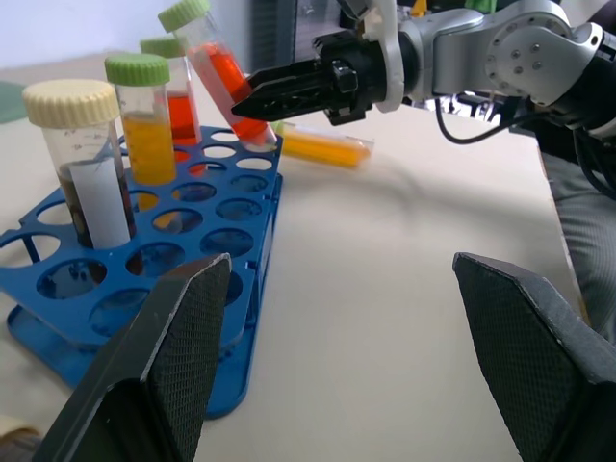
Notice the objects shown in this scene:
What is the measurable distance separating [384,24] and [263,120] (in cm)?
10.8

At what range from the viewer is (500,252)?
30.5 cm

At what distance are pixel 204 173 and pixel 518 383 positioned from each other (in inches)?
9.84

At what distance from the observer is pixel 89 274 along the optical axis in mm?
192

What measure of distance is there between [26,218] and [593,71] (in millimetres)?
375

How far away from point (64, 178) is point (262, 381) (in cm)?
13.4

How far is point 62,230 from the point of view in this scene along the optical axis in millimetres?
203

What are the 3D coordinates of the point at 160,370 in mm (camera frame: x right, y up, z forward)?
(-24, -22, 61)

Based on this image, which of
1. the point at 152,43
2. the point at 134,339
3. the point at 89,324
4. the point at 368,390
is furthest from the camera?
the point at 152,43

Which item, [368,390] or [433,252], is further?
[433,252]

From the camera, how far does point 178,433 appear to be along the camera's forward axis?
0.066 metres

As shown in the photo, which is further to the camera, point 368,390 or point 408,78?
point 408,78

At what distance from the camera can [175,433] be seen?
0.065 m

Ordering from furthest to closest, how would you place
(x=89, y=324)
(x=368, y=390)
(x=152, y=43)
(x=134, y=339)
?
(x=152, y=43) → (x=368, y=390) → (x=89, y=324) → (x=134, y=339)

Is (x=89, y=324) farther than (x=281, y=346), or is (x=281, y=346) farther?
(x=281, y=346)

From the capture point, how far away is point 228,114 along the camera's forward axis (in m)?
0.291

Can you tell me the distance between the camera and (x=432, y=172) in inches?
16.65

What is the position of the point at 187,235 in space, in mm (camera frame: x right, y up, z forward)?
(-67, -2, 210)

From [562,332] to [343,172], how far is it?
0.349 metres

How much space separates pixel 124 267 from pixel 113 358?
13.8cm

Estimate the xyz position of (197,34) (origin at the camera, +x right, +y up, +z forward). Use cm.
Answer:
(-7.7, 13.7, 26.0)

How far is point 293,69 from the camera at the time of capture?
0.931 feet

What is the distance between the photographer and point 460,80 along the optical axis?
0.945 feet
